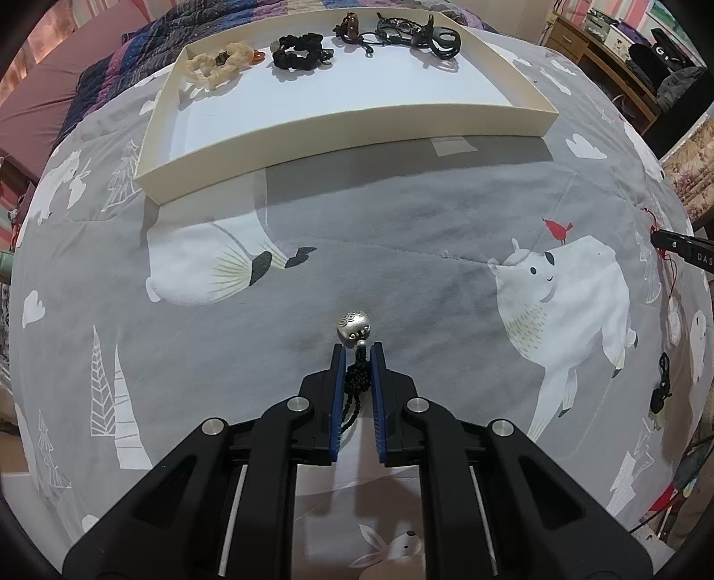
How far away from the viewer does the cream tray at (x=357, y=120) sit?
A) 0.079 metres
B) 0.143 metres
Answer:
B
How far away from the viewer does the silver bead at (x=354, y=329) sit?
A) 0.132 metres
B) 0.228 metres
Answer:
A
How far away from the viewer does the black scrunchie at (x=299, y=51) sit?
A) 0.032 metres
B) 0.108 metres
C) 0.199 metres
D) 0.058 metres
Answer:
C
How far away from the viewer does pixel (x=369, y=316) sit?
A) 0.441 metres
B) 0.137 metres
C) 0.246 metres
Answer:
B
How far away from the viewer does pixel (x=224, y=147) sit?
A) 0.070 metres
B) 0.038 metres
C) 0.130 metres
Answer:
C
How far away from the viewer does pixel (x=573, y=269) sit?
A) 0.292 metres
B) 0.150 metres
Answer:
B
